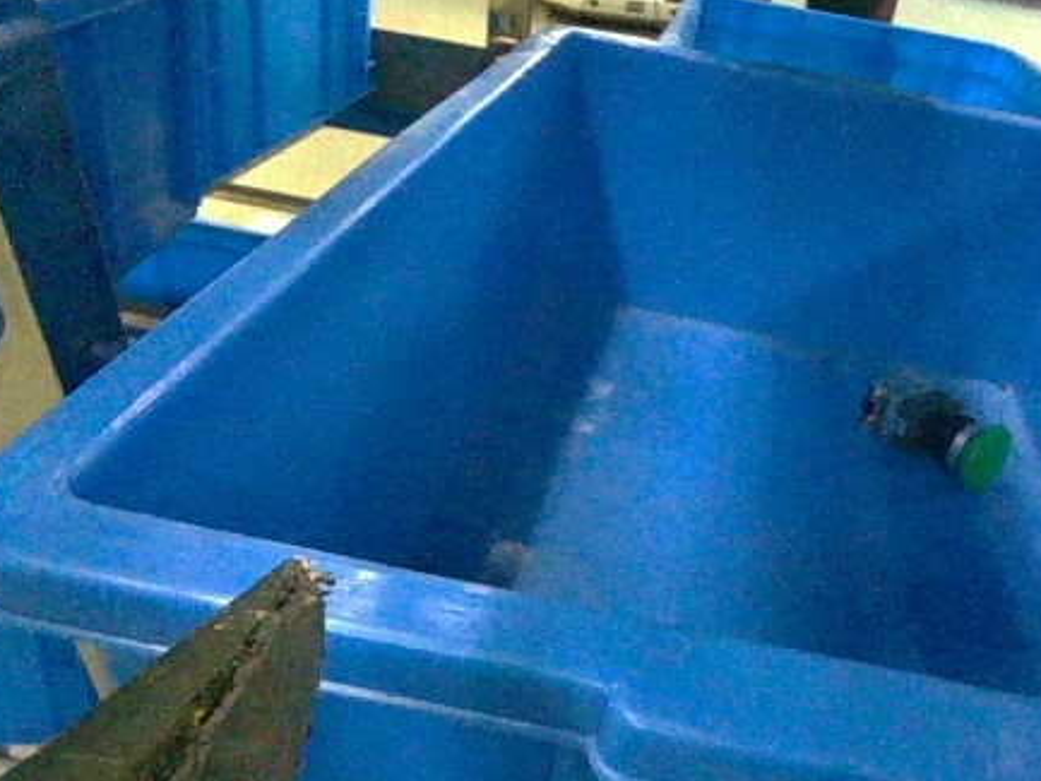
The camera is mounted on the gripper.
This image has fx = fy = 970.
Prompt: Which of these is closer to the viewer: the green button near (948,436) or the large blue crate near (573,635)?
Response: The large blue crate is closer.

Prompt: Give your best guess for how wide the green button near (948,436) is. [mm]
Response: roughly 39 millimetres

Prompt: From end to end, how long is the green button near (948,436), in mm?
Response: I'd put the green button near (948,436) at 80 millimetres.

